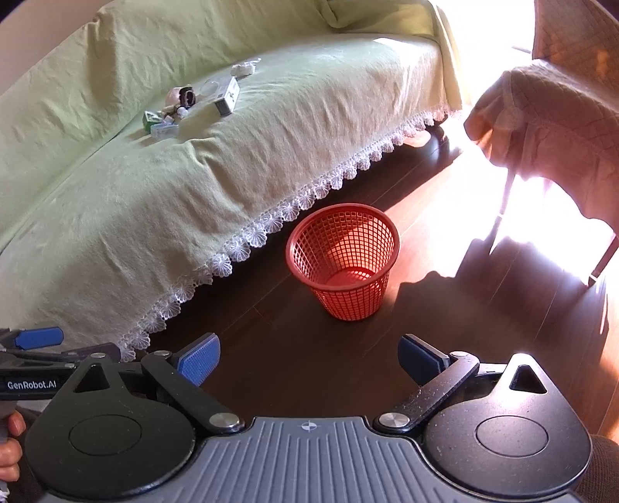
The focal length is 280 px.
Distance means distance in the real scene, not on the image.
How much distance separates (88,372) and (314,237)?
58.7 cm

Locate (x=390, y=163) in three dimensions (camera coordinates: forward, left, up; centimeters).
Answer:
(91.6, -30.1, 36.2)

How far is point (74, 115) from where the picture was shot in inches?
24.65

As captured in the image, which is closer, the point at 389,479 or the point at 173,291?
the point at 389,479

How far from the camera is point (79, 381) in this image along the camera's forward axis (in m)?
0.065

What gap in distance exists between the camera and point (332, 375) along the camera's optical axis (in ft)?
1.821

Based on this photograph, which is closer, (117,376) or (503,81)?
(117,376)

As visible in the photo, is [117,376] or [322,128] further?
[322,128]

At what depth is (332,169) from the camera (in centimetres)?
71.3

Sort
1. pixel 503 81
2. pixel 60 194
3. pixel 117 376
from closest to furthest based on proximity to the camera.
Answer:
pixel 117 376 → pixel 503 81 → pixel 60 194

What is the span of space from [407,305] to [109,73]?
1.084 metres

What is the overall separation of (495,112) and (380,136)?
0.356 metres

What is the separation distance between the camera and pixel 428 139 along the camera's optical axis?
95.6 centimetres

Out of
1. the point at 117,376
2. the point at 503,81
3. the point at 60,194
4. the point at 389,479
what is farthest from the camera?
the point at 60,194

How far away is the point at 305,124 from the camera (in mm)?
583

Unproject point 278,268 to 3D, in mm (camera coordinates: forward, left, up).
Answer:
(735, 57, 5)

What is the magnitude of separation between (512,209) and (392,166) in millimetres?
422

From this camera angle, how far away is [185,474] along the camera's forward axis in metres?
0.043

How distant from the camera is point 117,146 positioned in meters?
0.625

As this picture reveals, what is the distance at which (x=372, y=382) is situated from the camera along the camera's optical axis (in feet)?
1.720

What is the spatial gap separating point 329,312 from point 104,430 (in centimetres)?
59.0

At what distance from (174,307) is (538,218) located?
0.974 m

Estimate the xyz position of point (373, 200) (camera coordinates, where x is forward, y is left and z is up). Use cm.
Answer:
(83.4, -21.3, 20.7)
